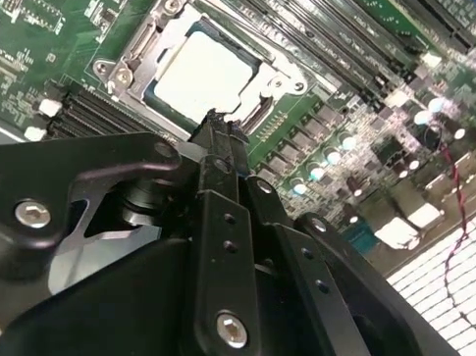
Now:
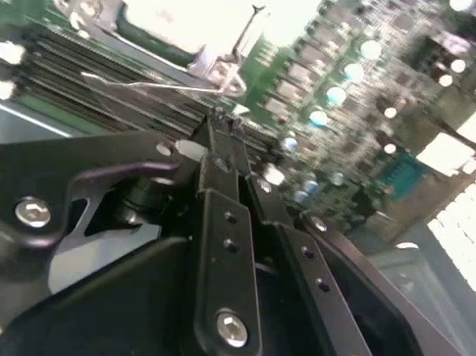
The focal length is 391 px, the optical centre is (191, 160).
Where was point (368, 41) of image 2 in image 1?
[347, 136]
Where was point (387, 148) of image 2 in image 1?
[350, 219]
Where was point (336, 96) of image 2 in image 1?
[316, 173]
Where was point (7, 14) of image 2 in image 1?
[48, 70]
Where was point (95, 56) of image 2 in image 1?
[121, 115]
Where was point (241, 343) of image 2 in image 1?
on the gripper
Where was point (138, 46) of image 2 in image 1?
[159, 114]
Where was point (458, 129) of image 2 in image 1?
[407, 212]
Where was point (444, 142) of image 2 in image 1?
[395, 223]
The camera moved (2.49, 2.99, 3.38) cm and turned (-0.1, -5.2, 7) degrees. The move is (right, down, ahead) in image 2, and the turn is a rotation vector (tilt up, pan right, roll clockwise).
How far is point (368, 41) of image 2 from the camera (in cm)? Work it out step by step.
In image 1: (347, 136)
Lens distortion: small
Without the rotation = (347, 136) rotated by (0.1, 5.2, -7) degrees = (385, 112)
Disparity in y = 112 - 41 = 71 px
Pixels from centre = 112 - 160 = -48 px
Depth = (focal length * move down - pixels from centre * move ahead) / disparity = (391 * 2.99 - (-48) * 3.38) / 71 = (1169.09 - (-162.24)) / 71 = 1331.33 / 71 = 18.8 cm
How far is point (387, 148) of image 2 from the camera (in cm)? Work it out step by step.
In image 1: (350, 219)
Lens distortion: small
Without the rotation = (350, 219) rotated by (0.1, 5.2, -7) degrees = (399, 198)
Disparity in y = 198 - 148 = 50 px
Pixels from centre = 198 - 160 = 38 px
Depth = (focal length * move down - pixels from centre * move ahead) / disparity = (391 * 2.99 - 38 * 3.38) / 50 = (1169.09 - 128.44) / 50 = 1040.65 / 50 = 20.8 cm
